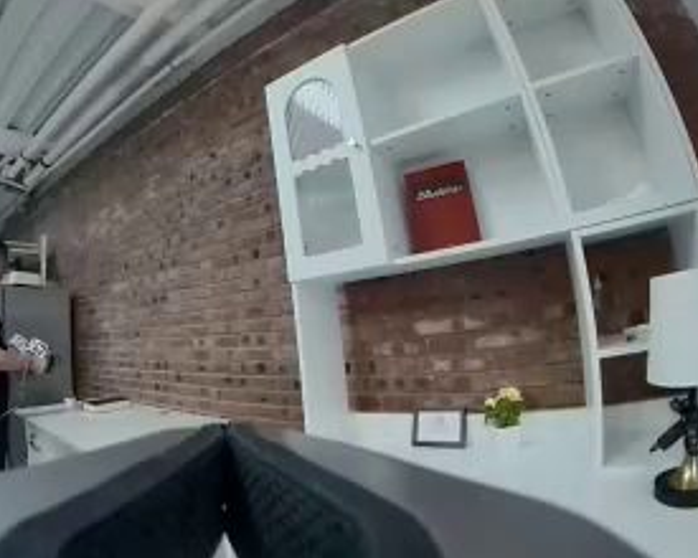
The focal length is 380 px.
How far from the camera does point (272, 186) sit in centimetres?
155.3

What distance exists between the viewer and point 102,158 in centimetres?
225.1

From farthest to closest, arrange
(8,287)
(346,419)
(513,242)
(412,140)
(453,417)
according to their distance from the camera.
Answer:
(8,287) → (346,419) → (453,417) → (412,140) → (513,242)

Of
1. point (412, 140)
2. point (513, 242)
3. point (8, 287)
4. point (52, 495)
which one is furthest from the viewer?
point (8, 287)

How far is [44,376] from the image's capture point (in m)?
2.00

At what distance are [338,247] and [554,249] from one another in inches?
24.26

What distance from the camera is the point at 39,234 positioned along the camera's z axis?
9.068 feet

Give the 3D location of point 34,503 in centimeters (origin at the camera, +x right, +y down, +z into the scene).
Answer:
(-5.5, 4.5, 5.1)

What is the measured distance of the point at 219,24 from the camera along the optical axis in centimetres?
153.4

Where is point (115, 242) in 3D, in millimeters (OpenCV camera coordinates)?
(-1456, -215, 2102)

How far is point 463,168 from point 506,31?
1.236 ft

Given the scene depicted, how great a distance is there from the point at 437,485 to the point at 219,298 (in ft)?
5.55

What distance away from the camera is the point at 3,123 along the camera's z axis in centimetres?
216.0

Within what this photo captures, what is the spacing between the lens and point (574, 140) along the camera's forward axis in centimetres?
100.8

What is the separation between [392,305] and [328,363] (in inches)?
11.22

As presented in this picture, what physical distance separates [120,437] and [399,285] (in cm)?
123.2

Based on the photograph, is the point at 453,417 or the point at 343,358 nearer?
the point at 453,417

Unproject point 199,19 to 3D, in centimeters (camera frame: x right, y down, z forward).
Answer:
(-62.2, -120.2, 142.6)

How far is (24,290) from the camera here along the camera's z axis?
195.6 cm

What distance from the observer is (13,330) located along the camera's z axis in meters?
1.84

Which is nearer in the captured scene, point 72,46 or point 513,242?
point 513,242

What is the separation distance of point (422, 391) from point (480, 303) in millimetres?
329

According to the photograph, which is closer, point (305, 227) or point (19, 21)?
point (305, 227)
